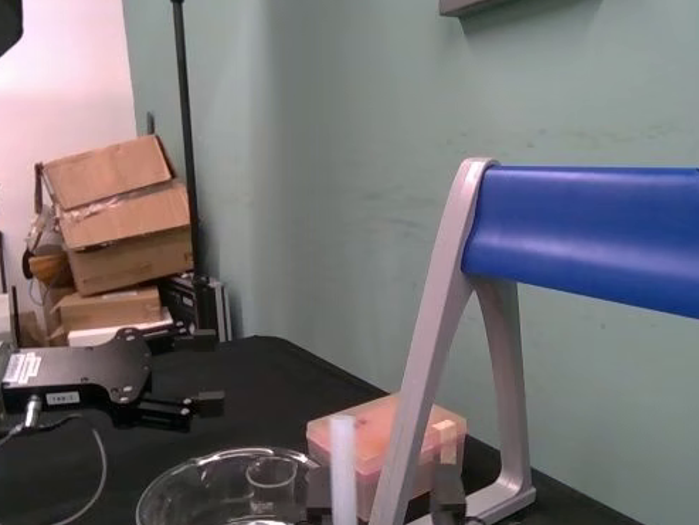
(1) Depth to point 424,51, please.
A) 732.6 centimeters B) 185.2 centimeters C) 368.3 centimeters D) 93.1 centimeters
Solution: D
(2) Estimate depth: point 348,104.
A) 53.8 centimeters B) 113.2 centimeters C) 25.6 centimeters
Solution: B
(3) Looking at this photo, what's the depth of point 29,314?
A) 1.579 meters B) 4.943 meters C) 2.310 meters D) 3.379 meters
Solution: C
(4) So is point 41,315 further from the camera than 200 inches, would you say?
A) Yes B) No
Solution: B
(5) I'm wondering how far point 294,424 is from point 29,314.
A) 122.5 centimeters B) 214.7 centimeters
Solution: B
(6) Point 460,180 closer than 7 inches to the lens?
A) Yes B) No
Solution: B
